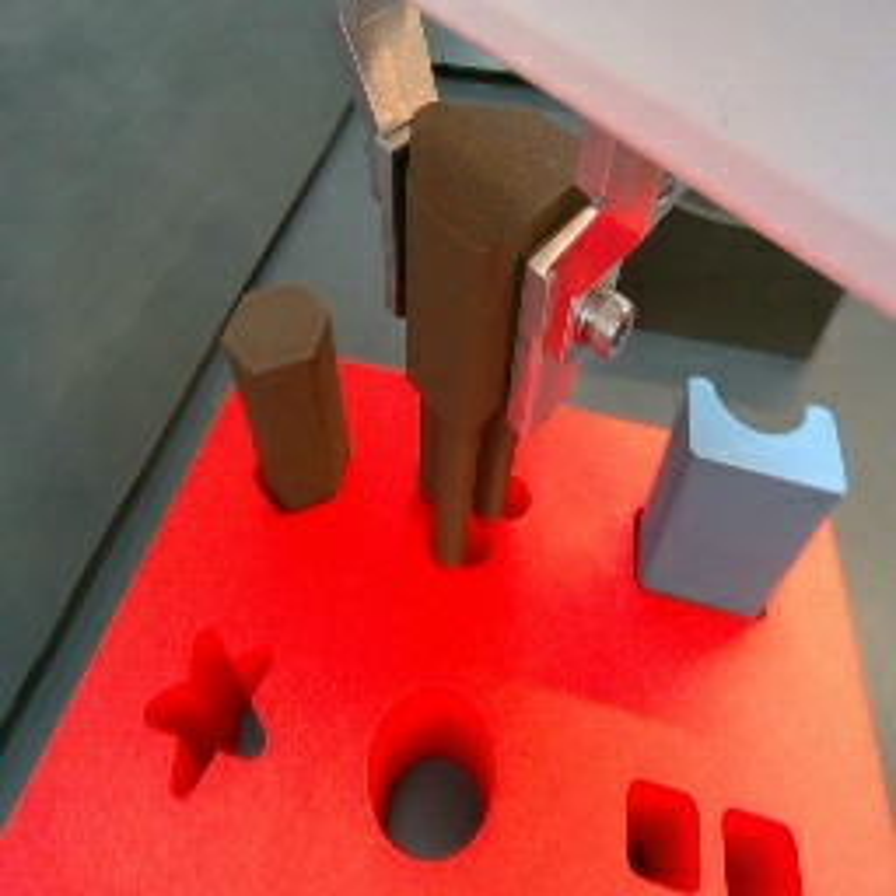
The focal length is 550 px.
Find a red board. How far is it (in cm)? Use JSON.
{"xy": [603, 719], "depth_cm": 15.8}
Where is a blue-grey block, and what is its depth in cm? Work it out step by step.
Position in the image: (729, 509)
Opposite edges: (716, 608), (761, 435)
Size in the image = √((761 - 716)² + (608 - 435)²) = 179 px
Physical size ≈ 5.0 cm
Distance = focal length × physical size / size in the image = 550 × 5.0 / 179 = 15.4 cm
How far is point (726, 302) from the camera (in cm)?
29.5
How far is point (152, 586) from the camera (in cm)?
18.1
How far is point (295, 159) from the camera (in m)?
0.382
